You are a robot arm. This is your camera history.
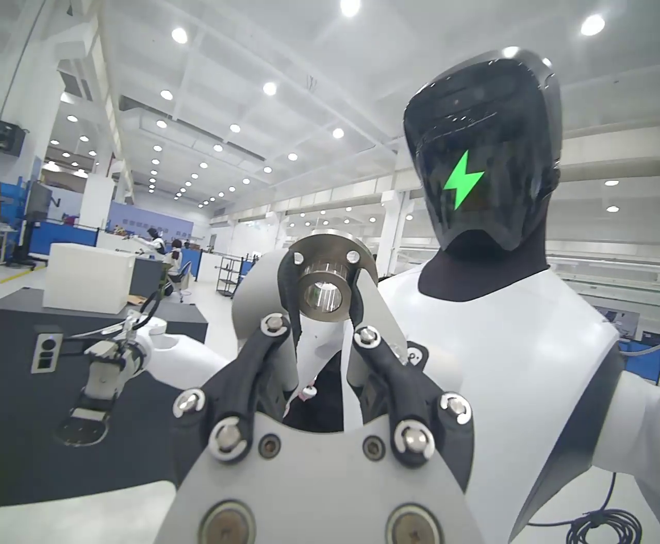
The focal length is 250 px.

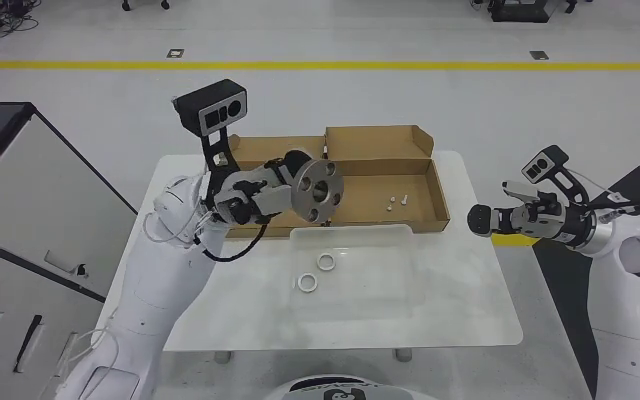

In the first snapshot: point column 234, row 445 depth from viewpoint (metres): 0.06
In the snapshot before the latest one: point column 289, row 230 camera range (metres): 7.22
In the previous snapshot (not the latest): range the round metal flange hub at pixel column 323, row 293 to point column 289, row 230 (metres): 7.27
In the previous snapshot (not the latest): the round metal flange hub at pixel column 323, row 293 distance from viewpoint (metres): 0.13
